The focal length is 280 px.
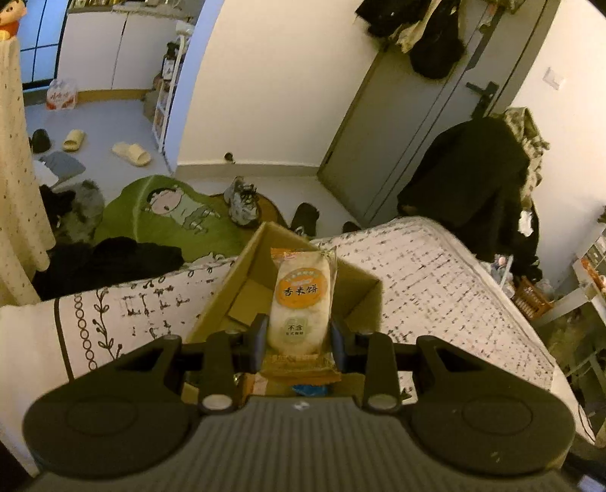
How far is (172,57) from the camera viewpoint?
1039 millimetres

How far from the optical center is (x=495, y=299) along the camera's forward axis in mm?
587

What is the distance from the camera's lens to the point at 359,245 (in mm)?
525

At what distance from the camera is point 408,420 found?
0.052 metres

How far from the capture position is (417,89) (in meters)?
1.181

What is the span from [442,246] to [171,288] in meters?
0.625

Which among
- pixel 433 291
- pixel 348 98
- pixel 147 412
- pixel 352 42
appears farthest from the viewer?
pixel 348 98

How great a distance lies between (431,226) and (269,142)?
1.008 m

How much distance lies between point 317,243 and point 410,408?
0.435m

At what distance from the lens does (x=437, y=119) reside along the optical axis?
114.4 centimetres

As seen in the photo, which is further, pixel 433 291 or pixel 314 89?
pixel 314 89

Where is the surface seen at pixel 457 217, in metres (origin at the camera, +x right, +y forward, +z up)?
(0.440, 0.699, 0.097)

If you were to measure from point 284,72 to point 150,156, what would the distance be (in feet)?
2.536

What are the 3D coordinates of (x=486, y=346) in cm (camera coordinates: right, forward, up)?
(37.2, 45.2, -19.0)

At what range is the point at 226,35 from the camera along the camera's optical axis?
2.797 feet

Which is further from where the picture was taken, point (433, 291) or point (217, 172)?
point (217, 172)

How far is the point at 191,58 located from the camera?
949 millimetres

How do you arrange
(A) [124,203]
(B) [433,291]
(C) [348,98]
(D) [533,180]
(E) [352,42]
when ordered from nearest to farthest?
(B) [433,291] → (D) [533,180] → (A) [124,203] → (E) [352,42] → (C) [348,98]

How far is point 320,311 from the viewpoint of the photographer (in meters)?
0.136

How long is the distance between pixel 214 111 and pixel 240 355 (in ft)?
4.149

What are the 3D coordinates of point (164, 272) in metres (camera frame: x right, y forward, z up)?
(-0.410, 0.781, -0.061)

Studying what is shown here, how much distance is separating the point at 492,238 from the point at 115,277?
104.4 centimetres
